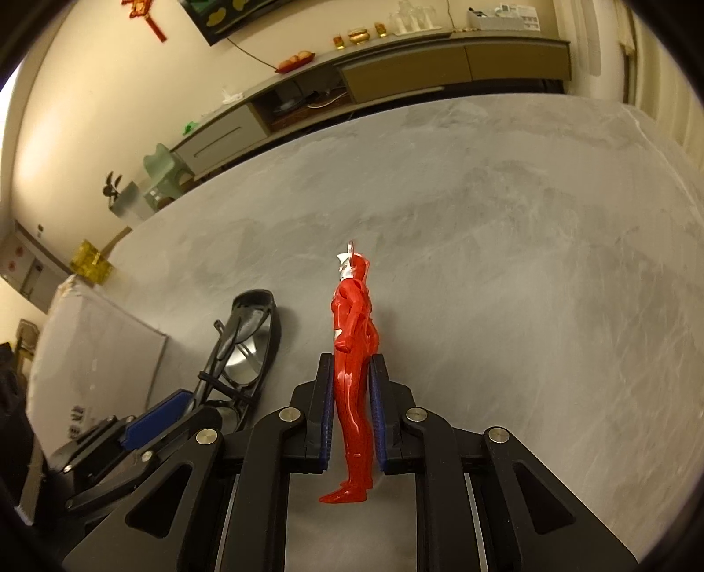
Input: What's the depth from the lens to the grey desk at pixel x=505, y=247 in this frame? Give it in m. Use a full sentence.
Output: The camera sees the grey desk at pixel x=505, y=247 at a depth of 0.149 m.
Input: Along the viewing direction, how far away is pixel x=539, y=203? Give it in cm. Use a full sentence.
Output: Relative to the camera, pixel x=539, y=203 sits at a depth of 15.3 cm.
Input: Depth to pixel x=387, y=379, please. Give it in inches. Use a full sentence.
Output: From the viewpoint of this photo, pixel x=387, y=379 is 3.8 in away.
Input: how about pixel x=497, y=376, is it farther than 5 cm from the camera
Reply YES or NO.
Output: YES
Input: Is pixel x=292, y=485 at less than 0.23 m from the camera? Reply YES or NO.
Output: YES
